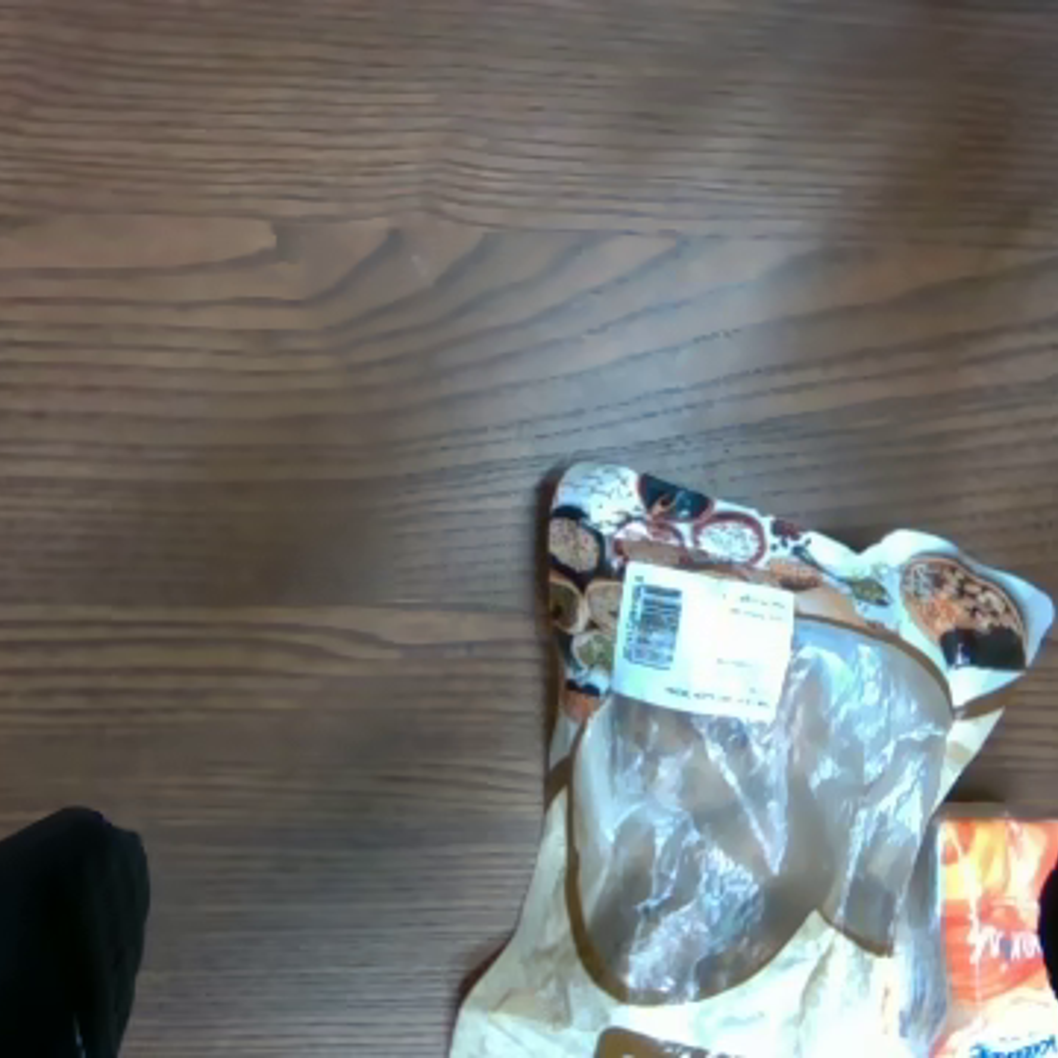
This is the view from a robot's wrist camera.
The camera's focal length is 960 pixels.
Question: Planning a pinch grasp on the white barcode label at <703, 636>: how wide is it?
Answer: 1.9in

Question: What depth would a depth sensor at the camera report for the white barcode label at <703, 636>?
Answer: 10.7in

